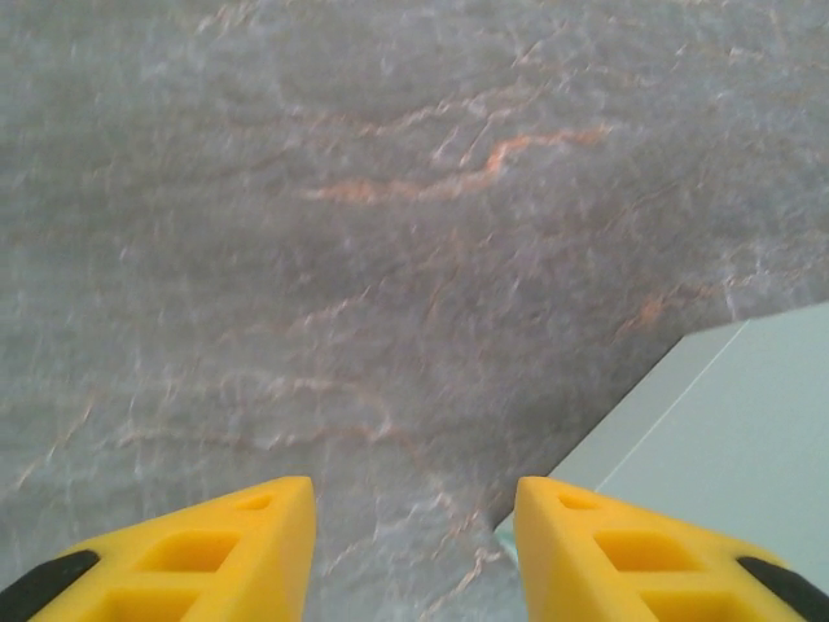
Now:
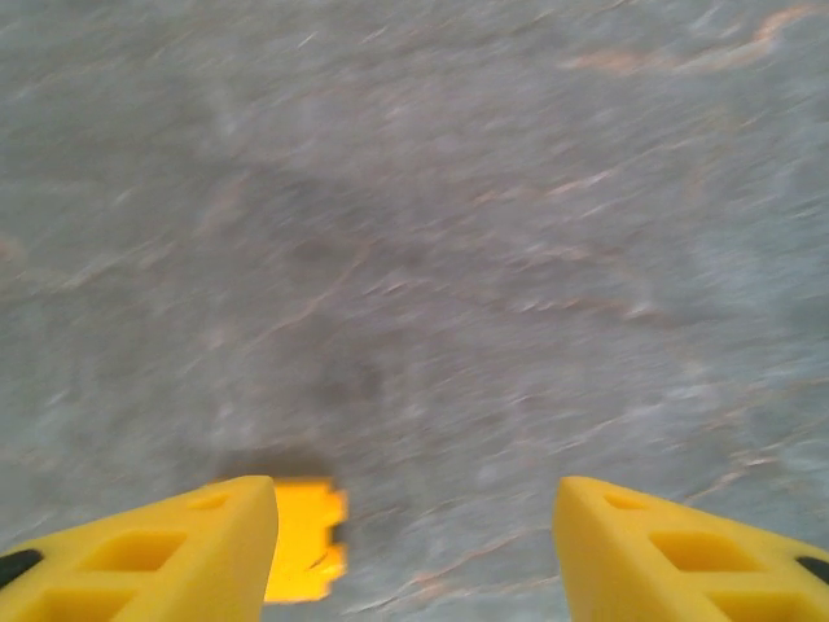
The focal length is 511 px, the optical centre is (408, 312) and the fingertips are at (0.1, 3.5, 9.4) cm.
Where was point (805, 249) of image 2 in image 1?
[530, 355]
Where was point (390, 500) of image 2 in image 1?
out of view
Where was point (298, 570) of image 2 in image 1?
out of view
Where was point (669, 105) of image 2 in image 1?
[409, 230]
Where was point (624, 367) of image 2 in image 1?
[370, 489]
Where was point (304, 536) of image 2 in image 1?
out of view
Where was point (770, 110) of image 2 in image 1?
[501, 230]
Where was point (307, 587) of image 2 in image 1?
out of view
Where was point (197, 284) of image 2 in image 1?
out of view
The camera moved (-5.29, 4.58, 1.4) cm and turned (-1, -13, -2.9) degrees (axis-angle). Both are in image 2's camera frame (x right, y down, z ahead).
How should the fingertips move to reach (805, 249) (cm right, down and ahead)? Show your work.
In image 1: (530, 355)
Lens distortion: small
Without the rotation = (530, 355) rotated by (1, 13, 2.9) degrees = (659, 359)
Disparity in x = 659 - 805 = -146 px
Pixels from centre = 659 - 408 = 251 px
Depth = (focal length * move right - pixels from centre * move ahead) / disparity = (511 * (-5.29) - 251 * 1.4) / (-146) = (-2703.19 - 351.4) / (-146) = -3054.59 / (-146) = 20.9 cm
Right of the camera ~ 16.4 cm
Down from the camera ~ -2.6 cm
Offset = (right, down, depth) - fingertips = (16.4, -2.6, 20.9) - (0.1, 3.5, 9.4) = (16.3, -6.1, 11.5) cm
Between the fingers? no
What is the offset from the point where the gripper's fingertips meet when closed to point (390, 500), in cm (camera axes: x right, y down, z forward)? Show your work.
In image 1: out of view, so can't triangulate
Depth by eye ~ 16.9 cm
Right of the camera = (x - centre x) * depth / focal length = (390 - 408) * 16.9 / 511 = -0.6 cm
Down from the camera = (y - centre y) * depth / focal length = (500 - 312) * 16.9 / 511 = 6.2 cm
Offset = (right, down, depth) - fingertips = (-0.6, 6.2, 16.9) - (0.1, 3.5, 9.4) = (-0.7, 2.7, 7.5) cm
Between the fingers? no
